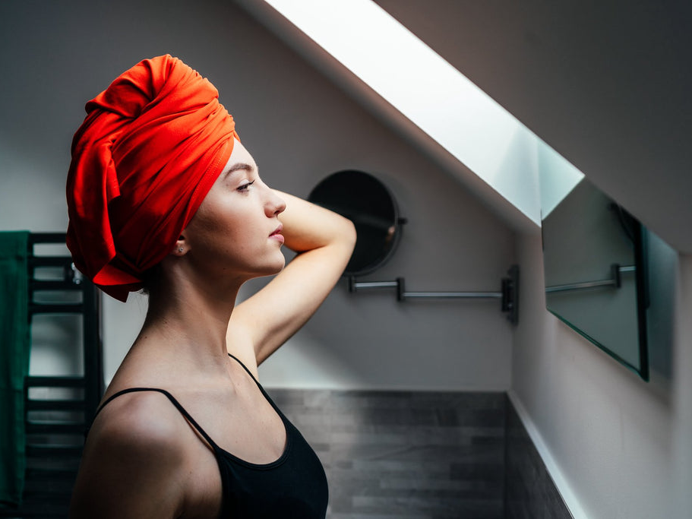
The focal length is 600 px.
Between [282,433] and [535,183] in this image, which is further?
[535,183]

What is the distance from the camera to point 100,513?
73 cm

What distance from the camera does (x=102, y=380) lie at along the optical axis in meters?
2.52

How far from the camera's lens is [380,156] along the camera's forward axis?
2362mm

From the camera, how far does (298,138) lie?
2.39 m

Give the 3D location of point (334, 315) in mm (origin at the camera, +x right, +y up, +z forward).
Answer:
(-47, -231, 2465)

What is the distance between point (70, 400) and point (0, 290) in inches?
20.5

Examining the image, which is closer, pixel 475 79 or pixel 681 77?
pixel 681 77

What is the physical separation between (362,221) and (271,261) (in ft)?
4.62

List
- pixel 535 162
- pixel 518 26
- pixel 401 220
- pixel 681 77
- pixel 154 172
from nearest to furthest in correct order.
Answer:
1. pixel 681 77
2. pixel 518 26
3. pixel 154 172
4. pixel 535 162
5. pixel 401 220

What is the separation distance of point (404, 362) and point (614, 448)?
1.37 metres

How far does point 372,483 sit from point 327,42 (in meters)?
1.77

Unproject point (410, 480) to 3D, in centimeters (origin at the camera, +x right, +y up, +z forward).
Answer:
(27, -92, 249)

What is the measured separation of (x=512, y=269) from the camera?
7.51 feet

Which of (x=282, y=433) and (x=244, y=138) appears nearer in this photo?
(x=282, y=433)

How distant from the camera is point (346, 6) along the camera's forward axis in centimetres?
157

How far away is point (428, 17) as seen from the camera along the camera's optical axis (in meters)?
0.75

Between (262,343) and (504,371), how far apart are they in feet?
4.73

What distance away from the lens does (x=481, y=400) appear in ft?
7.99

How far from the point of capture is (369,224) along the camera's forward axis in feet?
7.62

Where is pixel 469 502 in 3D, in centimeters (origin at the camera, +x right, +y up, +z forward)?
(51, -100, 246)

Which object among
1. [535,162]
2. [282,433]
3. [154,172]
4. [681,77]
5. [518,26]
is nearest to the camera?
[681,77]

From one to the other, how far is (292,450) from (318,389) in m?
1.49
